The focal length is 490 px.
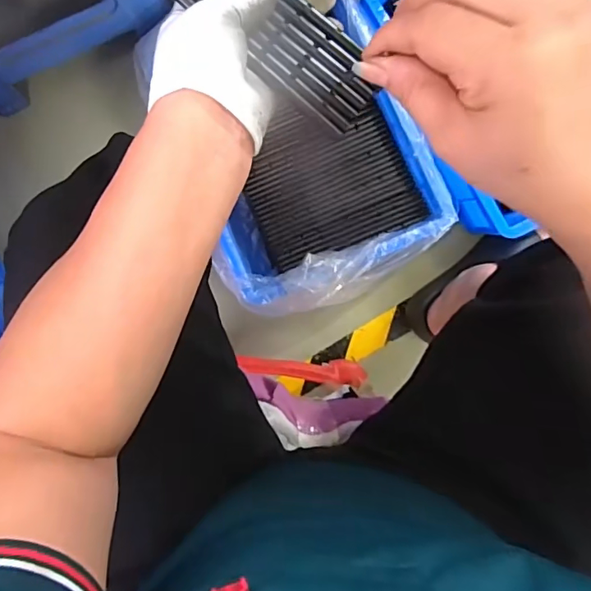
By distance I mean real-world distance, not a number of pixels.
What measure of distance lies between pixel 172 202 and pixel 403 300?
0.62m

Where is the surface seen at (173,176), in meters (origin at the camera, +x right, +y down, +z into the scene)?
(-0.062, -0.060, 0.231)

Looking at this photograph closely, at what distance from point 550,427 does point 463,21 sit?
311mm

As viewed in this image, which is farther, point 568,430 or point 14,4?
point 14,4

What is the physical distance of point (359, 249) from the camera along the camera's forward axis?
684 millimetres

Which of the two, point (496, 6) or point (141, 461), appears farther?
point (141, 461)

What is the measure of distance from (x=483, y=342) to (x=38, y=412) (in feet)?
1.13

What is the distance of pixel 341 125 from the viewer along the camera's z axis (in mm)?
300

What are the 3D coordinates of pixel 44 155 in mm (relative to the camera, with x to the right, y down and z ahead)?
(-410, -227, 705)

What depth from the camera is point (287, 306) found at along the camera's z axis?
2.246 ft

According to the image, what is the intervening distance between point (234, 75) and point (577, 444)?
0.34m

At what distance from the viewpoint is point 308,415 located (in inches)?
22.23

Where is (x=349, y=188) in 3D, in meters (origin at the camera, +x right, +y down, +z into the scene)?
(0.071, -0.160, 0.712)

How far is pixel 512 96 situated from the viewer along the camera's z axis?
20.1 cm

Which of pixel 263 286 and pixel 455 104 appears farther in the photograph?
pixel 263 286

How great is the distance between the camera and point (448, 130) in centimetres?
22.9

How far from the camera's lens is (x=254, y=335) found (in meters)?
0.83

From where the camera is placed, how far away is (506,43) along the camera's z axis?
19.4cm

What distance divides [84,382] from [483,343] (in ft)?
1.06

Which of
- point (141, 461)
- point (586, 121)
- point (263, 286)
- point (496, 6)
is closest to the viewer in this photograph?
point (496, 6)

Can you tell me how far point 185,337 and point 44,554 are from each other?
20.3 centimetres

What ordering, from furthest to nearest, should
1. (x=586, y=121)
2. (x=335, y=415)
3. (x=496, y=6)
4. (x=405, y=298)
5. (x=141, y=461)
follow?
(x=405, y=298) → (x=335, y=415) → (x=141, y=461) → (x=586, y=121) → (x=496, y=6)

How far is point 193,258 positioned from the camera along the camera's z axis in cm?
25.8
